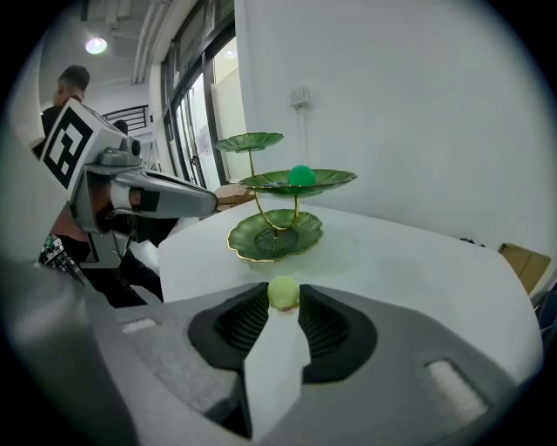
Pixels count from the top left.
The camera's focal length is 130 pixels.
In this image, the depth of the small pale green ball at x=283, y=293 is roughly 4 inches.
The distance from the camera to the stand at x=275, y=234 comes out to 14 inches.
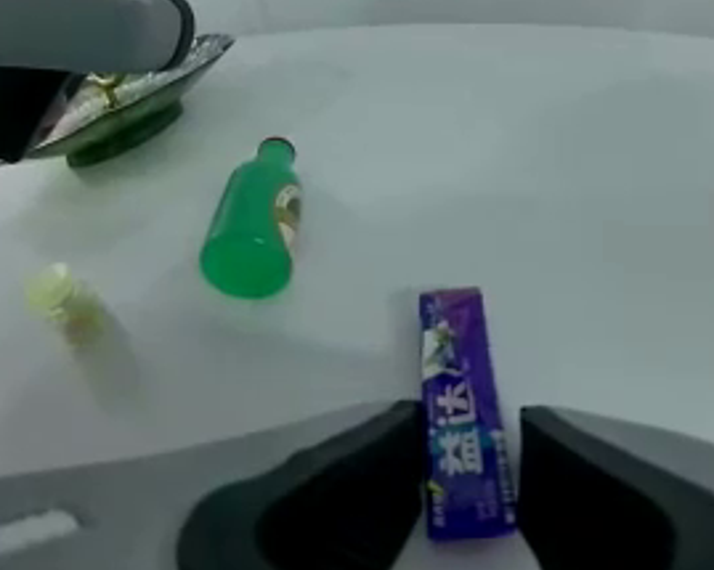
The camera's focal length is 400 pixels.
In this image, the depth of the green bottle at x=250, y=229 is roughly 6 inches.
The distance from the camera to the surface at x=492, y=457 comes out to 4 inches.
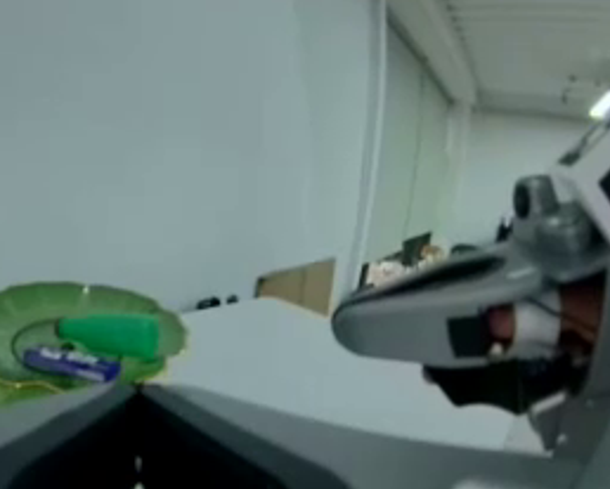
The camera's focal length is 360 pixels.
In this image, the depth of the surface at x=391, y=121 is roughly 114 inches.
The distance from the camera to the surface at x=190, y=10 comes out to 30 inches.
